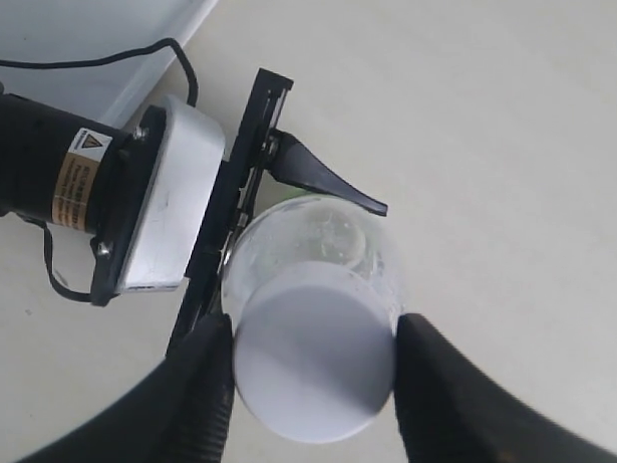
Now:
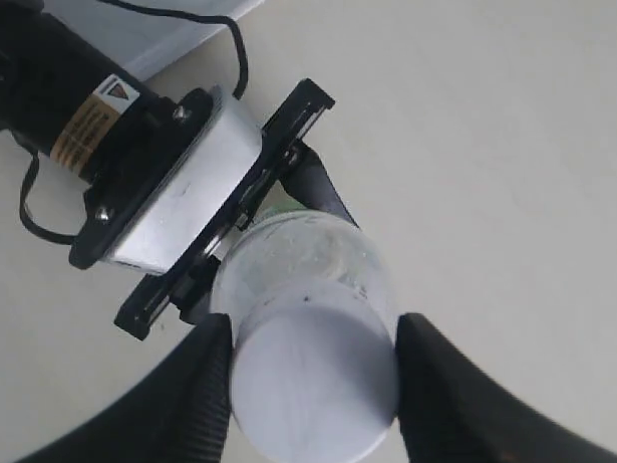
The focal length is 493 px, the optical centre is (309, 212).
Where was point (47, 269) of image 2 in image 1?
[95, 328]
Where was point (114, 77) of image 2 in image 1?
[84, 130]
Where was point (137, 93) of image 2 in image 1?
[110, 138]
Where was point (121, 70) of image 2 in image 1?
[91, 122]
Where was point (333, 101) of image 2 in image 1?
[291, 81]
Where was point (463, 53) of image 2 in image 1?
out of view
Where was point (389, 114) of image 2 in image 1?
[359, 75]
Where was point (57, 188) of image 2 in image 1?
[79, 251]
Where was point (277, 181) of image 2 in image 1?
[266, 174]
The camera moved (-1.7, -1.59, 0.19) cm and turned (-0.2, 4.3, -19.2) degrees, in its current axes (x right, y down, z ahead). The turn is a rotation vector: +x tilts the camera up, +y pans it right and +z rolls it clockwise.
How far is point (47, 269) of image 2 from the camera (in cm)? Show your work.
Same point in image 1: (95, 328)
Lens distortion: small
With the camera's turn undone = (95, 328) rotated by (0.2, -4.3, 19.2) degrees = (23, 245)
Shift in x = 23 − 47 = -24 px
Pixels from centre = 23 − 309 = -286 px
Depth = (focal length × move right − pixels from centre × move ahead) ÷ shift = (493 × (-1.7) − (-286) × 0.19) ÷ (-24) = (-838.1 − (-54.34)) ÷ (-24) = -783.76 ÷ (-24) = 32.7 cm
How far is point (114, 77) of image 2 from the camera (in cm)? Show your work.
Same point in image 1: (84, 130)
Lens distortion: small
With the camera's turn undone = (84, 130) rotated by (0.2, -4.3, 19.2) degrees = (80, 47)
Shift in x = 80 − 114 = -34 px
Pixels from centre = 80 − 309 = -229 px
Depth = (focal length × move right − pixels from centre × move ahead) ÷ shift = (493 × (-1.7) − (-229) × 0.19) ÷ (-34) = (-838.1 − (-43.51)) ÷ (-34) = -794.59 ÷ (-34) = 23.4 cm
